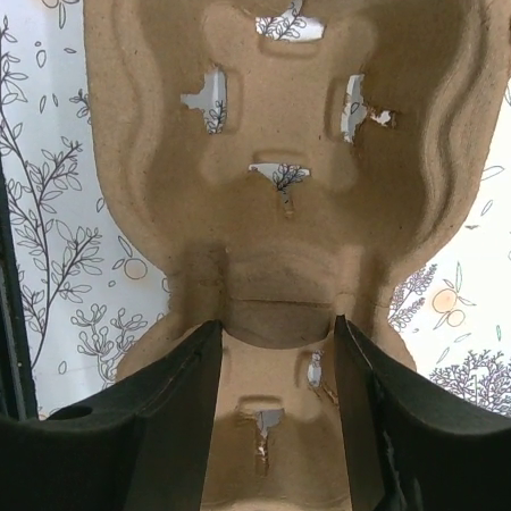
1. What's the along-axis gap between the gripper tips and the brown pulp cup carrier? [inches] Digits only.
0.3
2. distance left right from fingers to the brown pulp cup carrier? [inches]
left by 0.2
